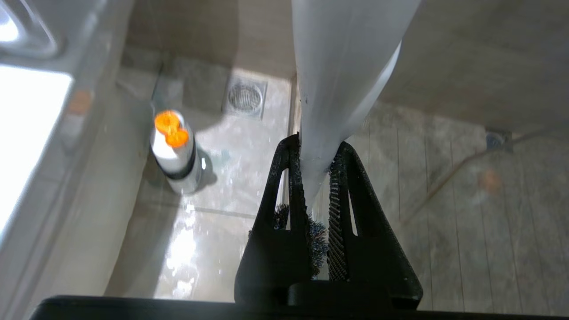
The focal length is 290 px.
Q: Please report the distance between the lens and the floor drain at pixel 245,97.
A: 711mm
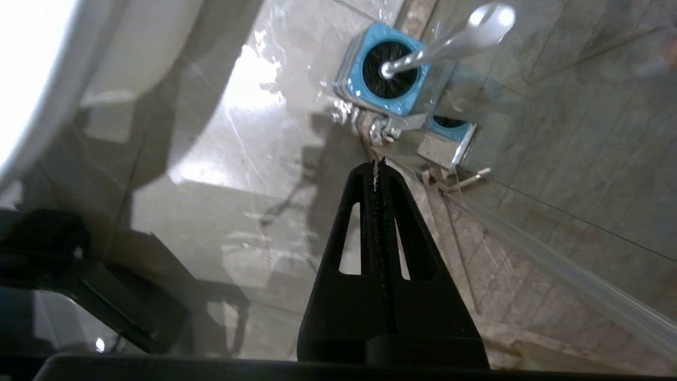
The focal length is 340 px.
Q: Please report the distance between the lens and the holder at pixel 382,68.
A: 471mm
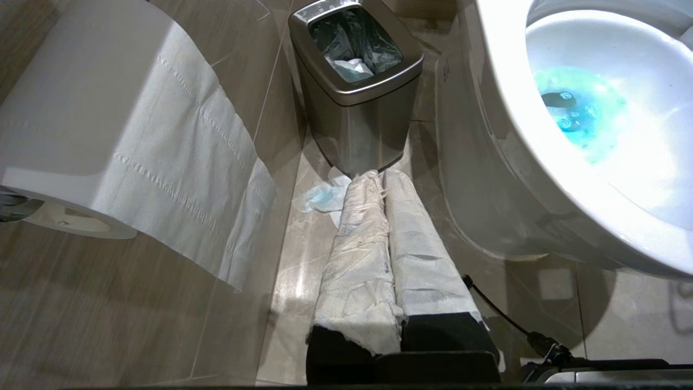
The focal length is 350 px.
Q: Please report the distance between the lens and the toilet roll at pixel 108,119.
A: 150mm
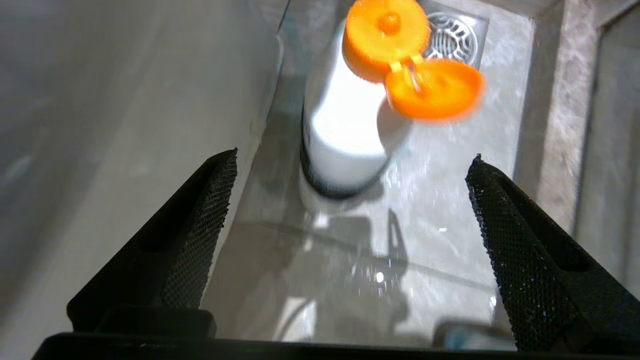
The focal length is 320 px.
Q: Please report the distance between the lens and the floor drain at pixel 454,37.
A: 420mm
